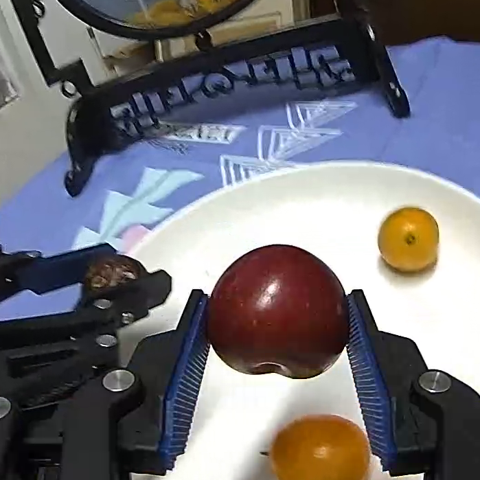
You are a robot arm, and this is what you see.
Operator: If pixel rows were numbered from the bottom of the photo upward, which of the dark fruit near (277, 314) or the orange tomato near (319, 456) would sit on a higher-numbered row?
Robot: the dark fruit
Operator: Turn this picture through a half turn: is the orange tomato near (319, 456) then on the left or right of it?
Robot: left
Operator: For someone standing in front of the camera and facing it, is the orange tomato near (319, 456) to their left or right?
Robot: left
